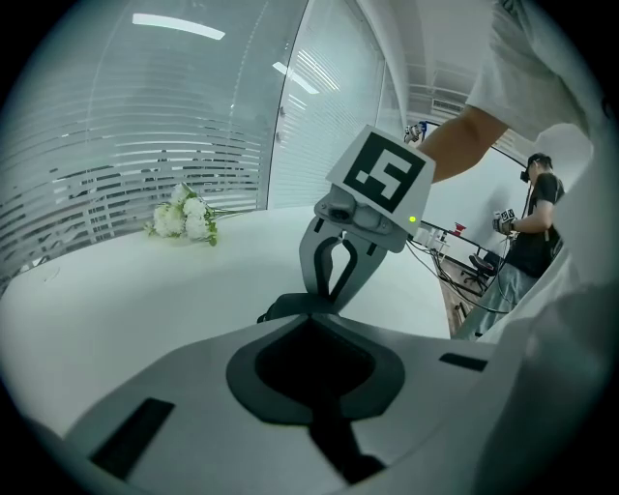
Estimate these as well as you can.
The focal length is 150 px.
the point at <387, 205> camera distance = 11.5cm.
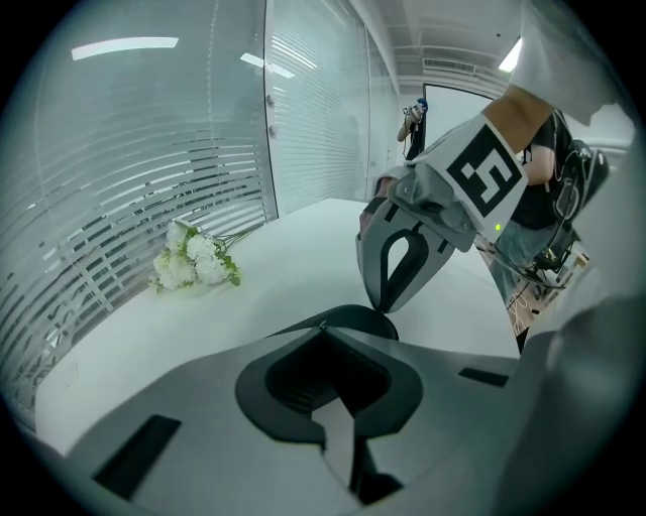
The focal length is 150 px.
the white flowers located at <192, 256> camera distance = 17.2cm.
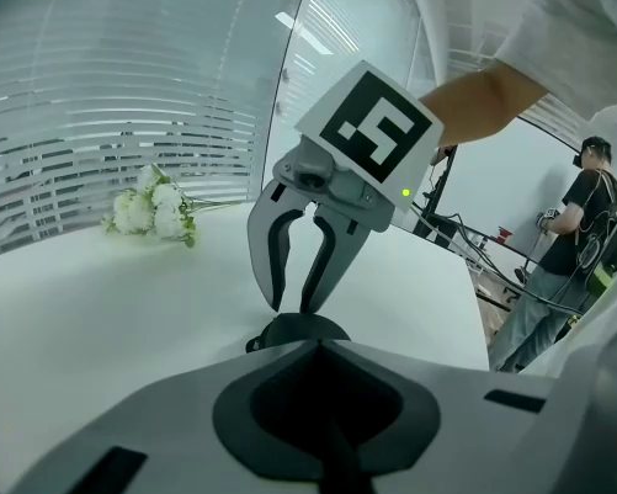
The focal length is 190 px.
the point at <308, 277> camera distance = 17.3cm.
